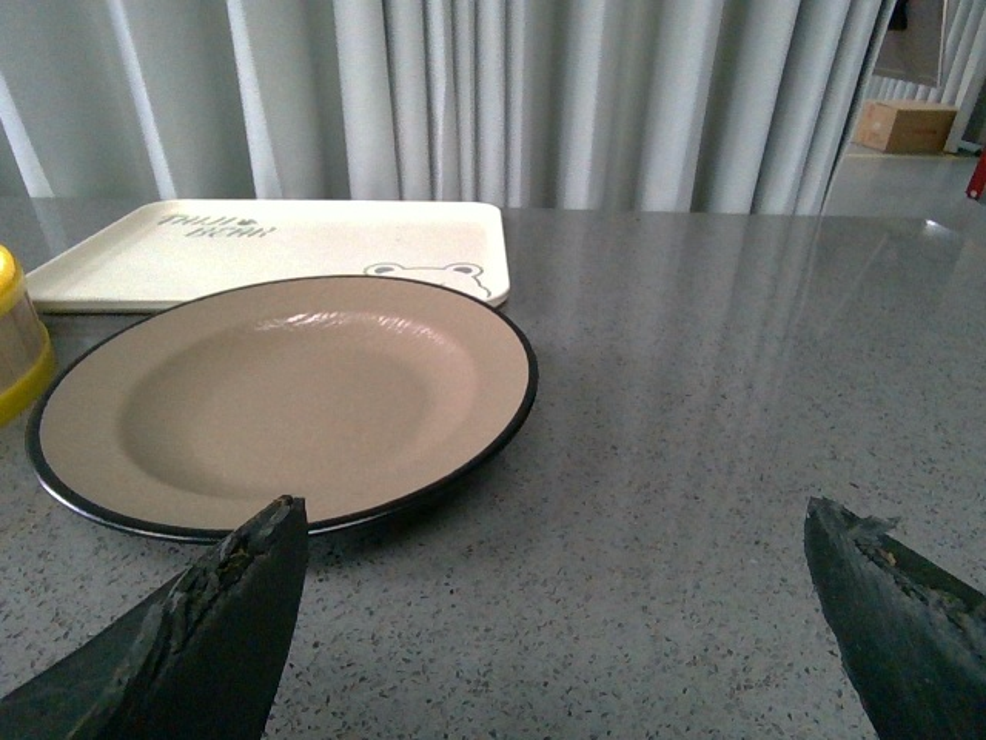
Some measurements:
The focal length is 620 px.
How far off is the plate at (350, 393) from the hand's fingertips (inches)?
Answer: 9.7 in.
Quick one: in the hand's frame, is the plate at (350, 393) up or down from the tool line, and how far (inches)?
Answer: 4.1 in down.
